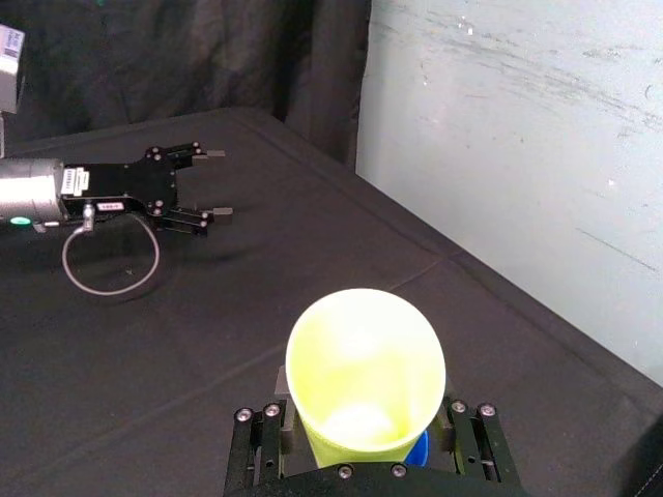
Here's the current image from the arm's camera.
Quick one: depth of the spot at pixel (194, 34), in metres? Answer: around 0.714 metres
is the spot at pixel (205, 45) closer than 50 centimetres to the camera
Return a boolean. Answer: false
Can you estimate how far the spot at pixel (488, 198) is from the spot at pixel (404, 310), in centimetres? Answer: around 68.3 centimetres
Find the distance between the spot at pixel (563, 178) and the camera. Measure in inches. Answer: around 25.3 inches
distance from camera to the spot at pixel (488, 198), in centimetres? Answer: around 78.0 centimetres
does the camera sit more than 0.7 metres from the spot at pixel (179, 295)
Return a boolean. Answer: false
